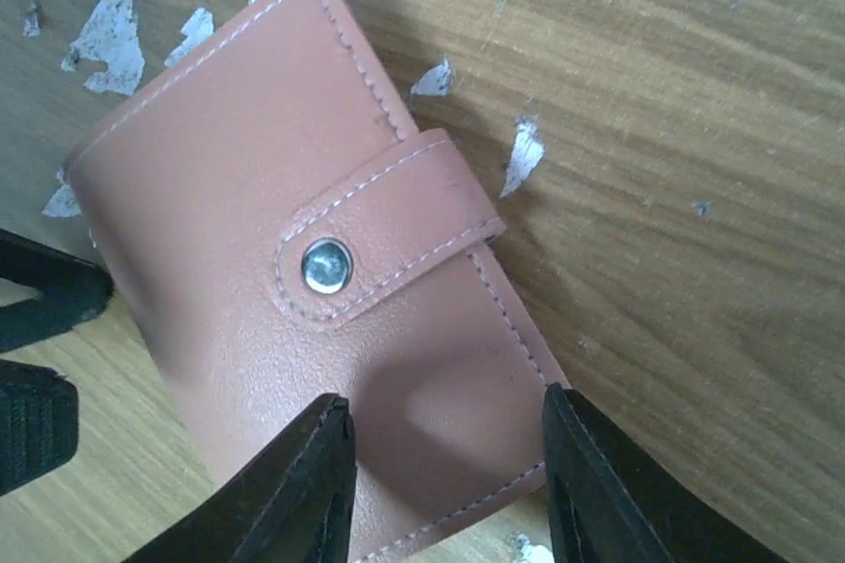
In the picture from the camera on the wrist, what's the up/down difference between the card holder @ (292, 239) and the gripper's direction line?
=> 2.7 centimeters up
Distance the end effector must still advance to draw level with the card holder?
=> 1.8 centimeters
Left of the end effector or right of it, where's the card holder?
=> left
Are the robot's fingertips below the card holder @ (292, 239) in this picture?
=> yes
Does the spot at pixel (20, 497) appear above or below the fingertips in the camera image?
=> below
